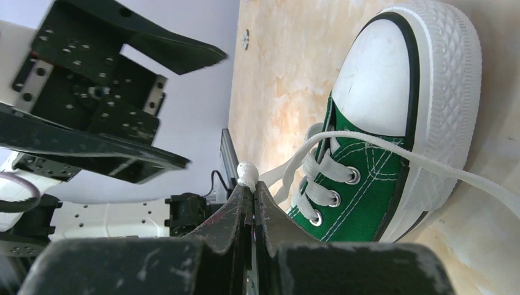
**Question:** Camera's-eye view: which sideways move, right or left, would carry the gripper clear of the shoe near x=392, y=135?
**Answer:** Left

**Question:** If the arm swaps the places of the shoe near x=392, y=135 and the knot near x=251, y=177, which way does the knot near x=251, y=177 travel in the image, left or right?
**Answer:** Right

